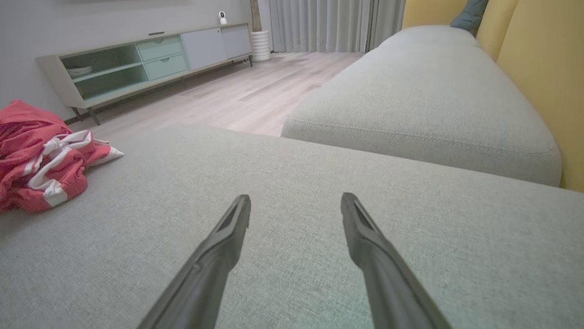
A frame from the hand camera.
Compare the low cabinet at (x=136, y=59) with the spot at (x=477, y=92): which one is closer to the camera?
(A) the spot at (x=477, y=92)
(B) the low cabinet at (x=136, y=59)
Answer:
A
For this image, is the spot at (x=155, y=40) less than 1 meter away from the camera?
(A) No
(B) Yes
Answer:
A
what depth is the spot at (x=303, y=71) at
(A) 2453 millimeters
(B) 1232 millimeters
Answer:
A
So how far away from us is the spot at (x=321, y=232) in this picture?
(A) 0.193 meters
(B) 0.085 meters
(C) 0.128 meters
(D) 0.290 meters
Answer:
A
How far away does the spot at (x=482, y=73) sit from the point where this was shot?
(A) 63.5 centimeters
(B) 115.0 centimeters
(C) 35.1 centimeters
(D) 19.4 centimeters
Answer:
A
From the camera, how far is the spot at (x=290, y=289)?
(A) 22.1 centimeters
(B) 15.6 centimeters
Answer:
B
